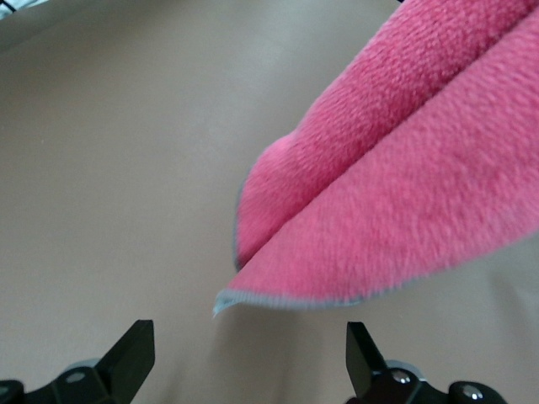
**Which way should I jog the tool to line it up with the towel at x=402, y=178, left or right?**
right

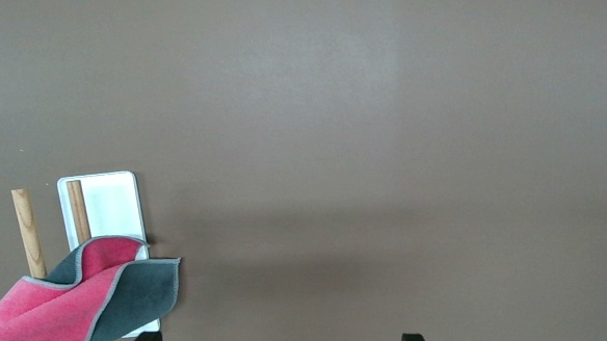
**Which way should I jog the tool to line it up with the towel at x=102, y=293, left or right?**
left

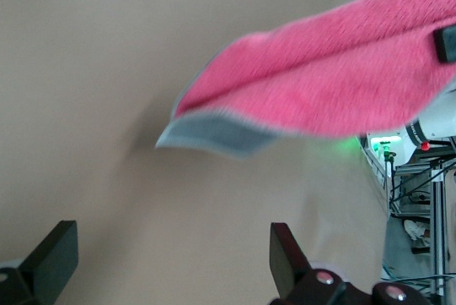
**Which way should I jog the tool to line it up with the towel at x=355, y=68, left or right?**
right

